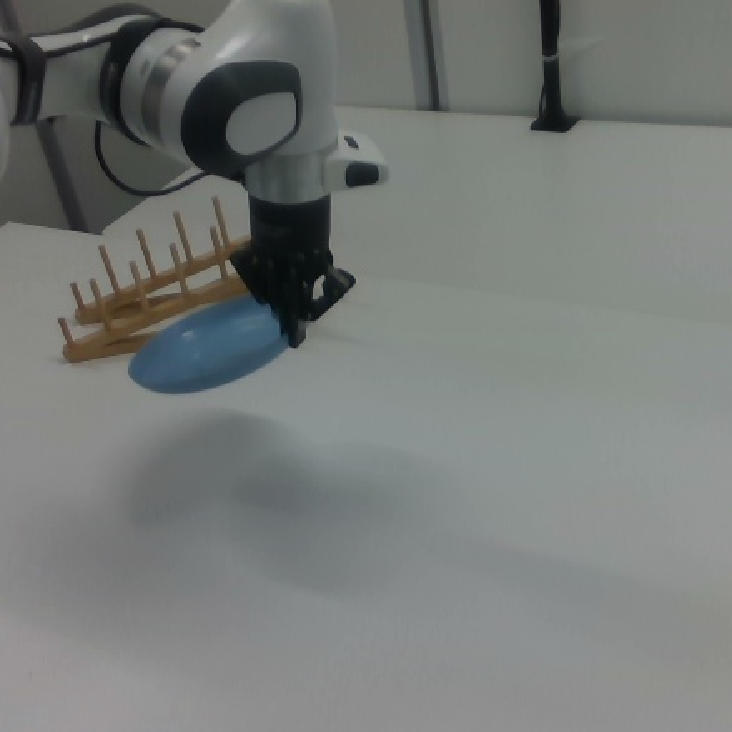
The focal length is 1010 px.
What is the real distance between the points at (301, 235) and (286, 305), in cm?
10.7
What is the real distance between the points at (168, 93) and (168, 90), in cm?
0.2
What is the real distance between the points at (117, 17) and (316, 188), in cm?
21.2
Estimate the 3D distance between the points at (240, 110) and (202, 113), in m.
0.029
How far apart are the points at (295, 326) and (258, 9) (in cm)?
32.7
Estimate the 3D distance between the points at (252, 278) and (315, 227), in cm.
10.8
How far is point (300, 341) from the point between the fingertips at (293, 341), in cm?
1.7
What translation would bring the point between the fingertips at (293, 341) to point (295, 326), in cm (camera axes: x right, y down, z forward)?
0.4, -1.5, -2.5
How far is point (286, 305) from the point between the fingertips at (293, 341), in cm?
4.6
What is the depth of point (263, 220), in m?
0.903
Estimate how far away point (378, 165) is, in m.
0.899
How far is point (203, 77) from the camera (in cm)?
74.5
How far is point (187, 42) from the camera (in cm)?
77.6
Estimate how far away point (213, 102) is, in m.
0.748
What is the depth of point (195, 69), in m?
0.750
